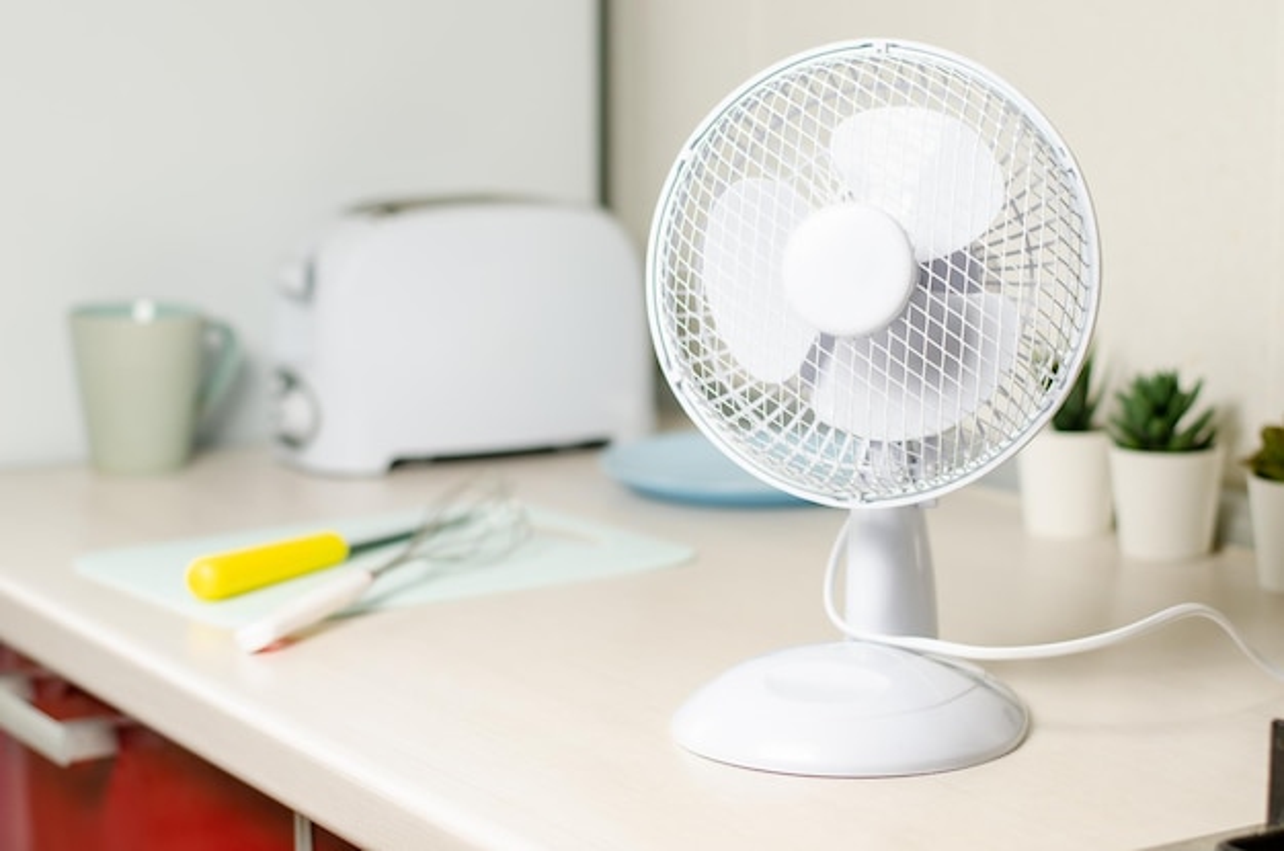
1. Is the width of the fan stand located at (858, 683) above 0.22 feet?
yes
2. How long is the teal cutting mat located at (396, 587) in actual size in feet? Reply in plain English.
The longest visible dimension of the teal cutting mat located at (396, 587) is 1.1 feet.
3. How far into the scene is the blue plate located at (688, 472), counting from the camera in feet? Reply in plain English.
From the look of it, the blue plate located at (688, 472) is 6.0 feet from the camera.
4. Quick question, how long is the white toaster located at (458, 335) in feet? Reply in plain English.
The real-world length of the white toaster located at (458, 335) comes to approximately 0.8 feet.
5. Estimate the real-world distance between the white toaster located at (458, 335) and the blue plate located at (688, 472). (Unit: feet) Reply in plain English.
Taking depth into account, the white toaster located at (458, 335) and the blue plate located at (688, 472) are 0.6 feet apart.
